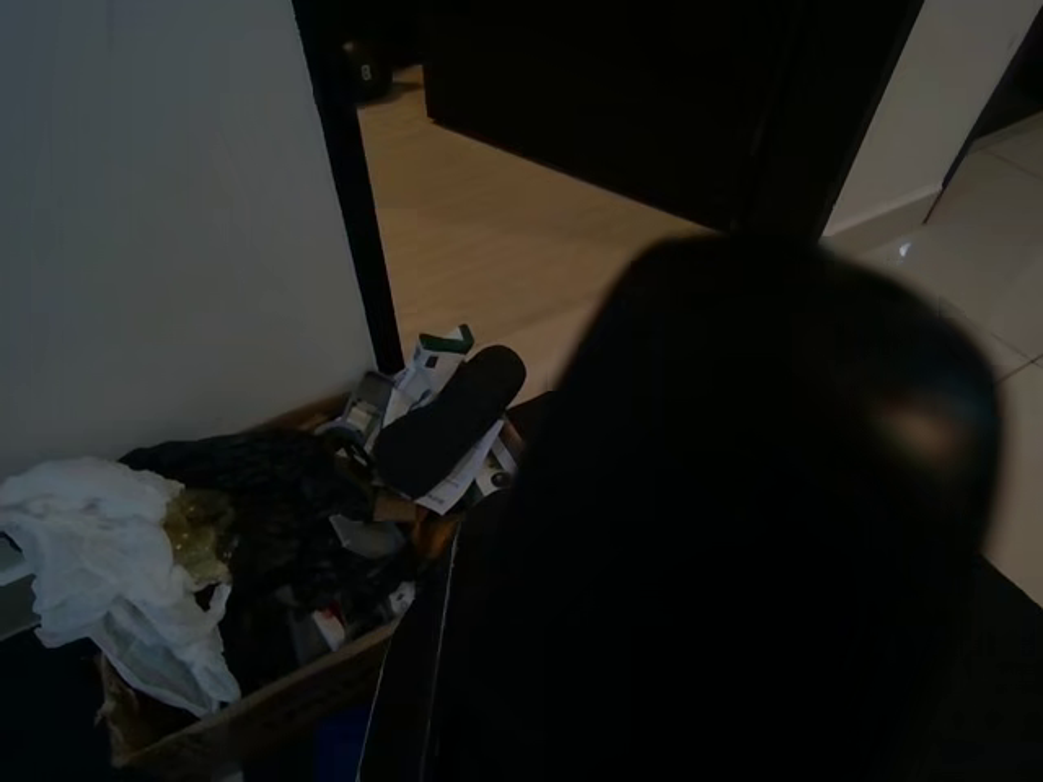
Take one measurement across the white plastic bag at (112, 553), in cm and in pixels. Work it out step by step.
Physical span ≈ 22.8 cm
Endpoints: (79, 459), (166, 703)
Apparent span = √((166 − 79)² + (703 − 459)²) = 259 px
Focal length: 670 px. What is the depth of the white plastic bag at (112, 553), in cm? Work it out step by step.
Depth = focal length × physical span ÷ apparent span = 670 × 22.8 ÷ 259 = 59.0 cm
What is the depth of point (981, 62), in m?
1.07
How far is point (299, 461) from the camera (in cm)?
67.2
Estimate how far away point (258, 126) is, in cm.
51.8
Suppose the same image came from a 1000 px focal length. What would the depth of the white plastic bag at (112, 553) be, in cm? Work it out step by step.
Depth = focal length × physical span ÷ apparent span = 1000 × 22.8 ÷ 259 = 88.0 cm
